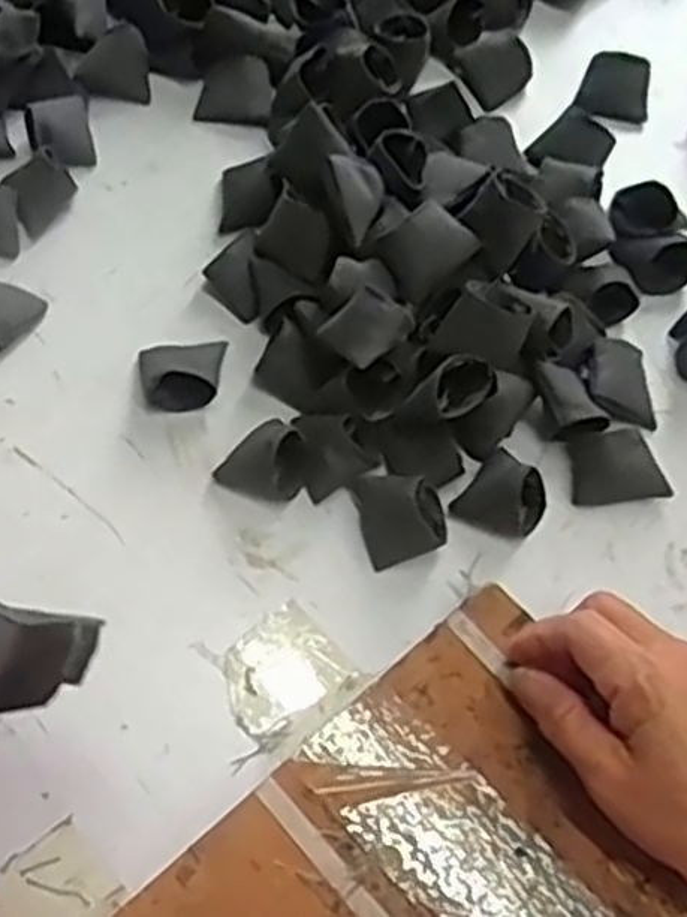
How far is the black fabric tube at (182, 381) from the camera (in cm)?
50.0
